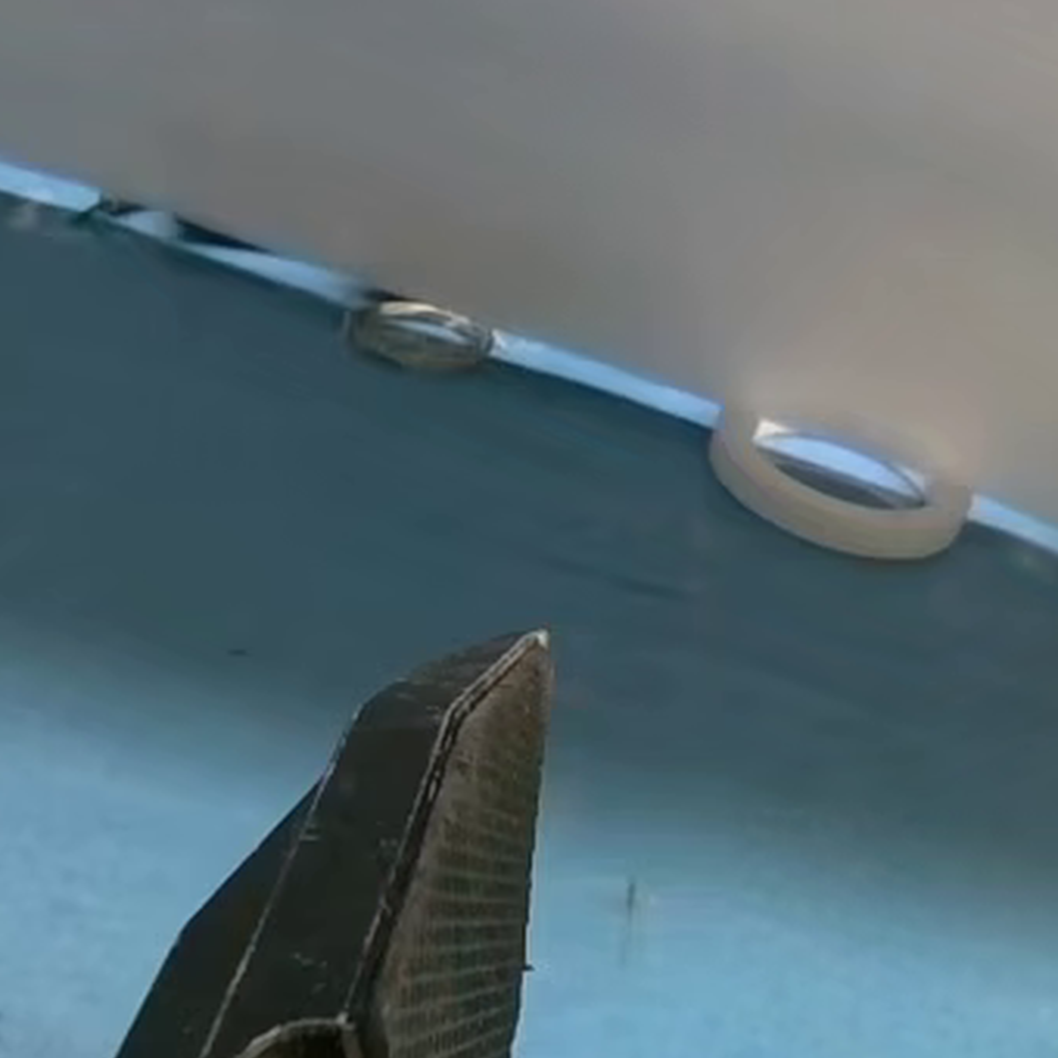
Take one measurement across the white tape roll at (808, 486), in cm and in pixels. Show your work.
Physical span ≈ 9.2 cm
Opposite edges: (710, 452), (953, 537)
Span in the image = √((953 − 710)² + (537 − 452)²) = 257 px
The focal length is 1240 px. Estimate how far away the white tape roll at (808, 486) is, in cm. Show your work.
Depth = focal length × physical span ÷ span in the image = 1240 × 9.2 ÷ 257 = 44.4 cm
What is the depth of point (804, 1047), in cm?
24.2
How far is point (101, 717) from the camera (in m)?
0.264
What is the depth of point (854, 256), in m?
0.427
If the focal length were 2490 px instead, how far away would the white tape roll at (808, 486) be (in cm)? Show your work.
Depth = focal length × physical span ÷ span in the image = 2490 × 9.2 ÷ 257 = 89.1 cm
